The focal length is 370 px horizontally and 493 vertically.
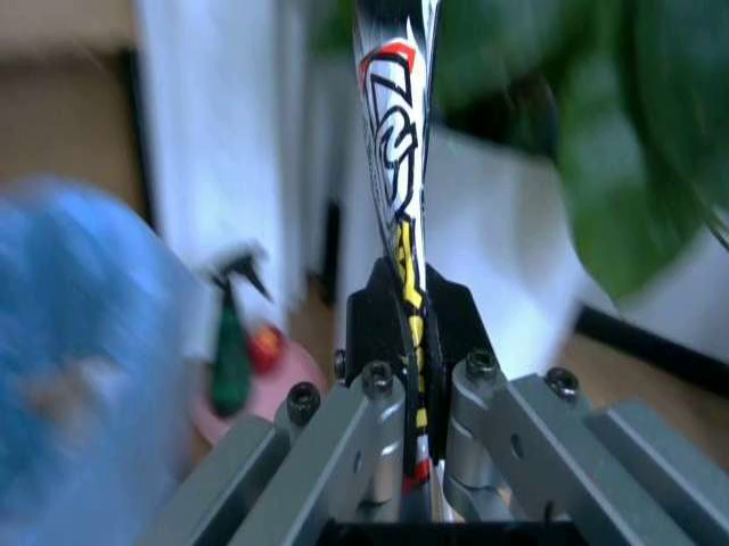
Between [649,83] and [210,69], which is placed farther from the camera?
[210,69]

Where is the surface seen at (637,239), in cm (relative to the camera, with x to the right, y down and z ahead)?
(22.2, -2.0, 28.6)

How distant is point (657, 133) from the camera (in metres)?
0.26

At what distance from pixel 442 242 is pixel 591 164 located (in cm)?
16.1

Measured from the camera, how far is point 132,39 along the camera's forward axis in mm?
533

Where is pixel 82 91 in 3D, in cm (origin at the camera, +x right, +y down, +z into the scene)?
(-42.2, -20.8, 55.1)

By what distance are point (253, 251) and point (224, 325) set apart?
0.326 ft

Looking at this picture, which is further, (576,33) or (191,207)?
(191,207)

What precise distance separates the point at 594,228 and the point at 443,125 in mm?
158

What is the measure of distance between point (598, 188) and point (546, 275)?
14.3 cm

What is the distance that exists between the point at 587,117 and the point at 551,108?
48 millimetres

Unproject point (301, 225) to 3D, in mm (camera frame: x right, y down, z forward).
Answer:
(-119, -74, 753)

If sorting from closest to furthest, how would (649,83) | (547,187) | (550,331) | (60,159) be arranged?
(649,83) → (547,187) → (550,331) → (60,159)

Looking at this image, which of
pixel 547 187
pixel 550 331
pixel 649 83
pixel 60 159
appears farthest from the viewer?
pixel 60 159

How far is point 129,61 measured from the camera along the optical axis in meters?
0.59

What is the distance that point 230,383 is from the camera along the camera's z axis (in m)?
0.58

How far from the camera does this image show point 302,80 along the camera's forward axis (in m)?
0.60

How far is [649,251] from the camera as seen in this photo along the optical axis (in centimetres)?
28.9

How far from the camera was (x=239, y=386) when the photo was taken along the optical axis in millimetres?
589

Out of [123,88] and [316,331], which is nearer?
[123,88]

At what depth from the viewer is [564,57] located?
0.858ft

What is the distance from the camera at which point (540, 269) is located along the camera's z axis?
1.312ft

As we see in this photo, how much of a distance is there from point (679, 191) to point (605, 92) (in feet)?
0.26
